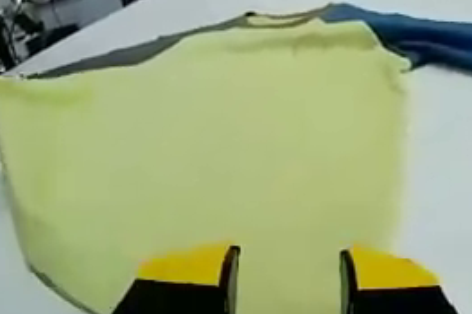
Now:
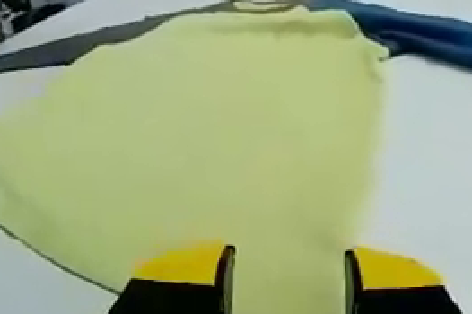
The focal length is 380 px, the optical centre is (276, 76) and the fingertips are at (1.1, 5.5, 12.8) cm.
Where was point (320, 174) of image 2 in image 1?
[343, 195]
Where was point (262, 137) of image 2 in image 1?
[283, 158]
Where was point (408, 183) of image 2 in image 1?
[436, 202]
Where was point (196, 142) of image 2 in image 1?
[215, 166]
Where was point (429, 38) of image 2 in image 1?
[450, 46]
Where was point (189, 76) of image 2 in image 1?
[205, 96]
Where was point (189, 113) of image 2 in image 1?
[207, 136]
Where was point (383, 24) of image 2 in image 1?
[402, 34]
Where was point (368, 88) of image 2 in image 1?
[390, 101]
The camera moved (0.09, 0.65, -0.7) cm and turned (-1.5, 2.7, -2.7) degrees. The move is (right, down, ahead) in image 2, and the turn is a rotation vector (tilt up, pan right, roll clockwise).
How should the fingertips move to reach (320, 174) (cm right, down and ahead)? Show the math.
Match in image 1: (343, 195)
Lens distortion: too large to triangulate
Depth by eye ≈ 20.1 cm
Right of the camera = (x - centre x) × depth / focal length = (320 - 276) × 20.1 / 380 = 2.3 cm
Down from the camera = (y - centre y) × depth / focal length = (174 - 76) × 20.1 / 380 = 5.2 cm
Offset = (right, down, depth) - fingertips = (2.3, 5.2, 20.1) - (1.1, 5.5, 12.8) = (1.2, -0.3, 7.3) cm
Is that point where the fingertips would close? no
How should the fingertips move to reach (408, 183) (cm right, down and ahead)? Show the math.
Match in image 1: (436, 202)
Lens distortion: too large to triangulate
Depth by eye ≈ 18.5 cm
Right of the camera ≈ 6.9 cm
Down from the camera ≈ 5.6 cm
Offset = (right, down, depth) - fingertips = (6.9, 5.6, 18.5) - (1.1, 5.5, 12.8) = (5.8, 0.1, 5.7) cm
Is that point where the fingertips would close? no
